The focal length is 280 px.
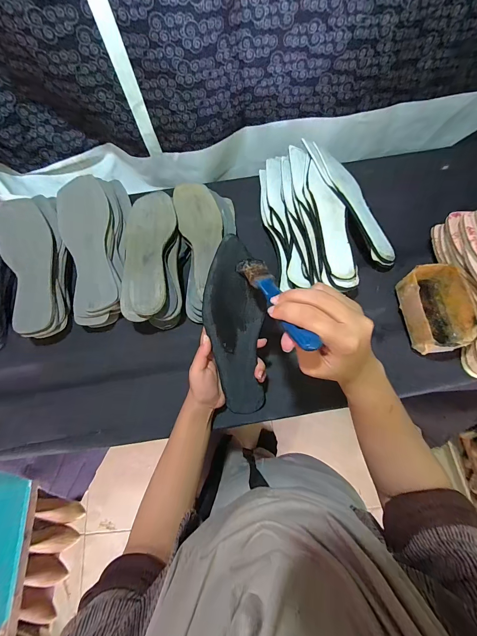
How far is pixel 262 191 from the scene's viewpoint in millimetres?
540

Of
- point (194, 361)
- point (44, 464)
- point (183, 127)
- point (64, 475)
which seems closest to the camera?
point (194, 361)

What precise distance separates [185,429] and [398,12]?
2.658 feet

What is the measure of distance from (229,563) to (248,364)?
8.20 inches

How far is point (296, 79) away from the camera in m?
0.60

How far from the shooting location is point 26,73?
0.51 meters

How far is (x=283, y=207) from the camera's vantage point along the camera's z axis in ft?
1.65

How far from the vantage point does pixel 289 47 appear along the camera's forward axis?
55.1 centimetres

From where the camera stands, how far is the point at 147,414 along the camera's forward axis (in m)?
0.48

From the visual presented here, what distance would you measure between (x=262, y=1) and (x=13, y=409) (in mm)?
812

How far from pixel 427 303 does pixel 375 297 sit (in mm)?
86

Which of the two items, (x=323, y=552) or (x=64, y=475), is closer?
(x=323, y=552)

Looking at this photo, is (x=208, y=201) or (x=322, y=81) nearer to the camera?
(x=208, y=201)

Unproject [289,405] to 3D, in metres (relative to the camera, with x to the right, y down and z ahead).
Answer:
(0.079, 0.136, 0.442)

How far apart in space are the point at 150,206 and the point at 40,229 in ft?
0.63

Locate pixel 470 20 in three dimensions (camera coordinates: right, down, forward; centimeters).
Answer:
(45.1, -57.9, 55.0)

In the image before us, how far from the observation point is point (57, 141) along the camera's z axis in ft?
2.12

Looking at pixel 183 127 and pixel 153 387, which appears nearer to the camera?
pixel 153 387

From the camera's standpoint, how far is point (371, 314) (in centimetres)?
47.4

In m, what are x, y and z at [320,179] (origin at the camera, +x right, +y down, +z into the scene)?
(0.146, -0.246, 0.503)

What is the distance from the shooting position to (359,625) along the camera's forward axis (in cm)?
19.1

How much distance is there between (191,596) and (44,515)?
1016 mm

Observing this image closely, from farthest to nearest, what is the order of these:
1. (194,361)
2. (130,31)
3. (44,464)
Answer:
(44,464) → (130,31) → (194,361)
